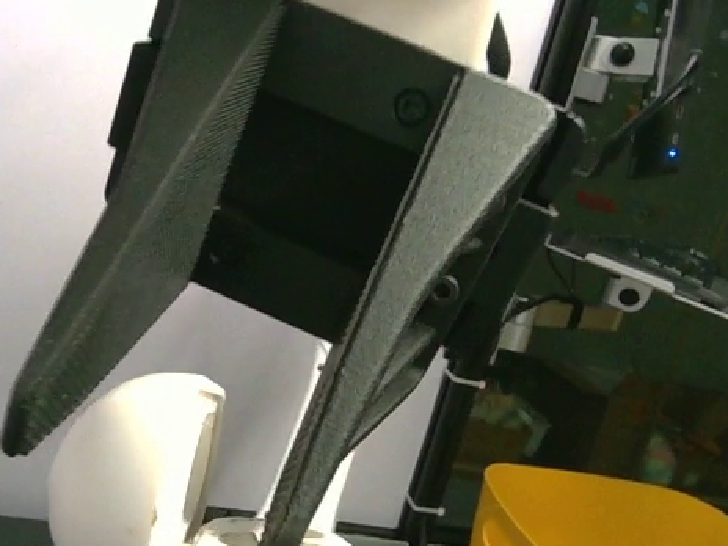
(1) depth of point (207, 80)
[cm]
Solution: 12.0
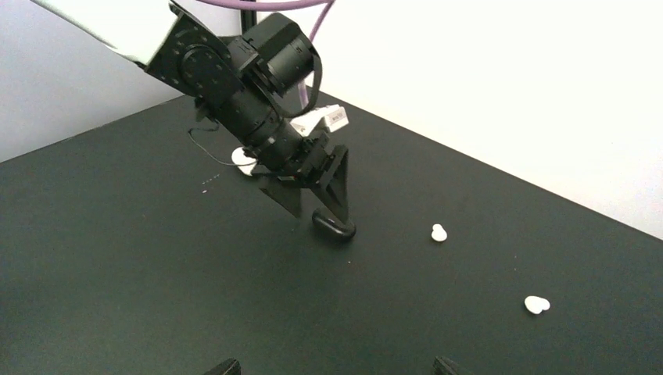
(2) depth of point (539, 358)
[cm]
Solution: 37.2
